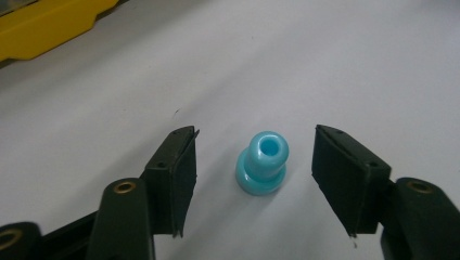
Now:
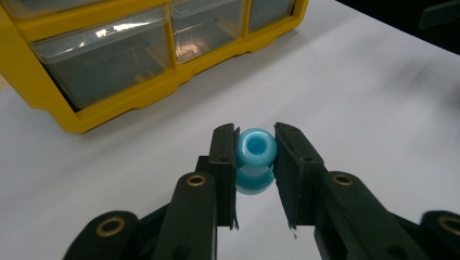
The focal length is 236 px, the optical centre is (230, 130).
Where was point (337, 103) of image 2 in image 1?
[356, 29]
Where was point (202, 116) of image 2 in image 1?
[135, 64]
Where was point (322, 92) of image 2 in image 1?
[331, 14]
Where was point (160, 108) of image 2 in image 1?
[63, 57]
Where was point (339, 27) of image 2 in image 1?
out of view
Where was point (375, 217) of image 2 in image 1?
on the gripper
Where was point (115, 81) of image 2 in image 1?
out of view
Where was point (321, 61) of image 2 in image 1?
out of view
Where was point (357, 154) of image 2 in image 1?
[394, 108]
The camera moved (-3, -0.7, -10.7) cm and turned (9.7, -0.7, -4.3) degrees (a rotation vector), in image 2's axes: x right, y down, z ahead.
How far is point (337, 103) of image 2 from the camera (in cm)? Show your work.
Same point in image 1: (356, 29)
Lens distortion: small
Without the rotation = (356, 29) rotated by (-9.7, 0.7, 4.3) degrees = (359, 82)
Shift in x = 359 - 337 = 22 px
Pixels from centre = 359 - 230 = 129 px
Depth = (focal length * move right - pixels from centre * move ahead) / shift = (236 * (-3) - 129 * (-10.7)) / 22 = (-708 - (-1380.3)) / 22 = 672.3 / 22 = 30.6 cm
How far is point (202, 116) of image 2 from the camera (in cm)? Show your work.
Same point in image 1: (135, 64)
Lens distortion: small
Without the rotation = (135, 64) rotated by (-9.7, 0.7, 4.3) degrees = (145, 99)
Shift in x = 145 - 202 = -57 px
Pixels from centre = 145 - 230 = -85 px
Depth = (focal length * move right - pixels from centre * move ahead) / shift = (236 * (-3) - (-85) * (-10.7)) / (-57) = (-708 - 909.5) / (-57) = -1617.5 / (-57) = 28.4 cm
